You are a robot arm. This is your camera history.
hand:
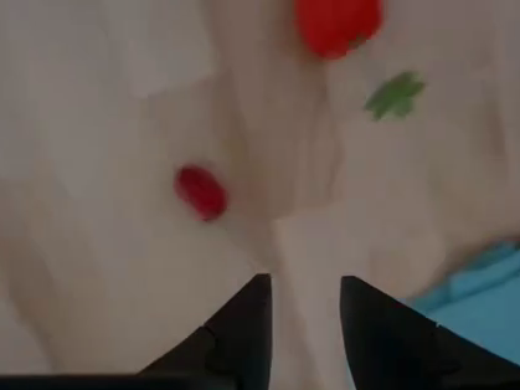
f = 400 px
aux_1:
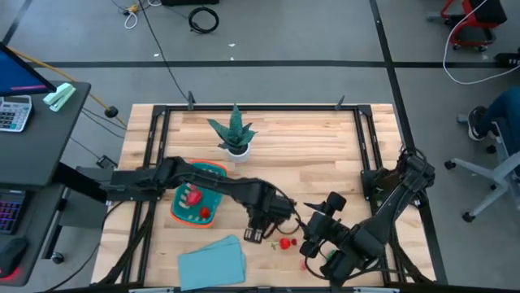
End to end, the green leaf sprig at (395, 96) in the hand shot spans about 32 mm.
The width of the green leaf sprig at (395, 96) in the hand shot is 21 mm.
